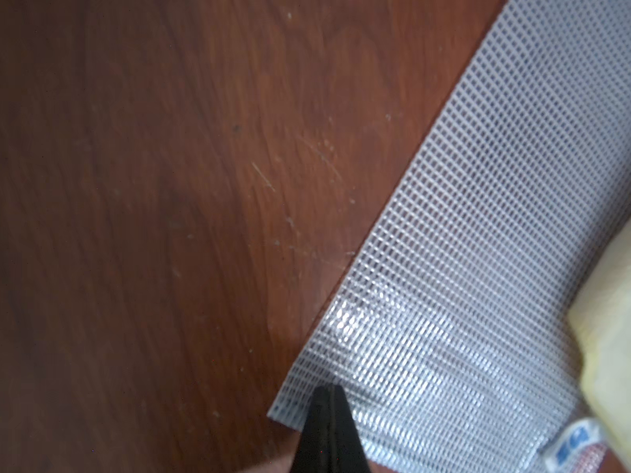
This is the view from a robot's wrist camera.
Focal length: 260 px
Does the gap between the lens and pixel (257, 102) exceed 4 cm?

yes

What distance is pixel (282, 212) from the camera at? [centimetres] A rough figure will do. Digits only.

9

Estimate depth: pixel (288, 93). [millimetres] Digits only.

85

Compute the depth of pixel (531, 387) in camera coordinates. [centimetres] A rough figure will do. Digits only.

11

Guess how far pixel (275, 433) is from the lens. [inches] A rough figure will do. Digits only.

4

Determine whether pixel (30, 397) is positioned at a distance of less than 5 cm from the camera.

no

